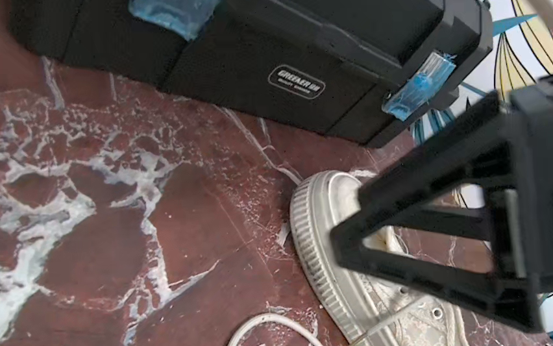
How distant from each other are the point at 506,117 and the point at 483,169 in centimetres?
1.6

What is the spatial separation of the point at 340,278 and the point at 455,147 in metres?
0.210

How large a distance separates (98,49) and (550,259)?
304 mm

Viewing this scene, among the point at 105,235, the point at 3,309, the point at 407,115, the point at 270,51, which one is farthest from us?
the point at 407,115

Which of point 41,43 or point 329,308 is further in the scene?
point 329,308

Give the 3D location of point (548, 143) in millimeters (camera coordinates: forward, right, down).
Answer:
(121, 78, -7)

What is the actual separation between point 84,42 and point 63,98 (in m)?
0.038

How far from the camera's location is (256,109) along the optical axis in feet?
1.395

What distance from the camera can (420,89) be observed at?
1.446 feet

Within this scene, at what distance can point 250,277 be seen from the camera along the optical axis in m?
0.321

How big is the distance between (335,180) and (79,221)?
7.61 inches

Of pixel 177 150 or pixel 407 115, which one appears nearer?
pixel 177 150

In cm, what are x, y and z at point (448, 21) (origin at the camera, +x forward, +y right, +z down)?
(39.6, 15.3, -12.1)

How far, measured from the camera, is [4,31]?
321 mm

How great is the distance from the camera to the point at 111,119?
13.05 inches

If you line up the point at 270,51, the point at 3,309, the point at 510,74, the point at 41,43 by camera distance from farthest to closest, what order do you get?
1. the point at 510,74
2. the point at 270,51
3. the point at 41,43
4. the point at 3,309

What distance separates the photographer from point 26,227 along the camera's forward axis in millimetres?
251

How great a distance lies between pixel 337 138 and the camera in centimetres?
51.3

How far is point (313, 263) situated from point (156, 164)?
13.7cm

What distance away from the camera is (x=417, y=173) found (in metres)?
0.147

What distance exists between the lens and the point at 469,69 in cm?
46.2

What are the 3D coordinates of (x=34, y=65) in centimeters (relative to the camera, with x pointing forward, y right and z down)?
(31.9, -15.6, -6.2)
